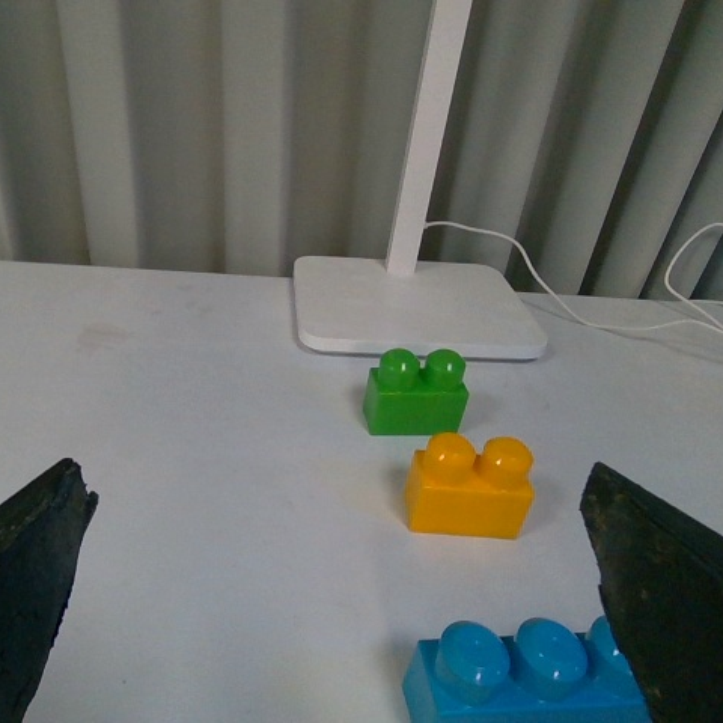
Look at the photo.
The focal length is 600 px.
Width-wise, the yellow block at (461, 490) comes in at 7 cm.
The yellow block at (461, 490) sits 33 cm from the camera.
